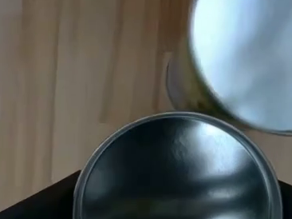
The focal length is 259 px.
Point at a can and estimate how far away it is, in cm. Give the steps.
Pixel: (179, 197)
Edge pixels: (73, 197), (281, 197)
Span in pixels = 281 - 73 = 208 px
Actual span ≈ 6.7 cm
Distance = focal length * actual span / span in pixels = 259 * 6.7 / 208 = 8.3 cm
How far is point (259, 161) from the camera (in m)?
0.085
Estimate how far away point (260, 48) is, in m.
0.086
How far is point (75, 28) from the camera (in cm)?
17.5
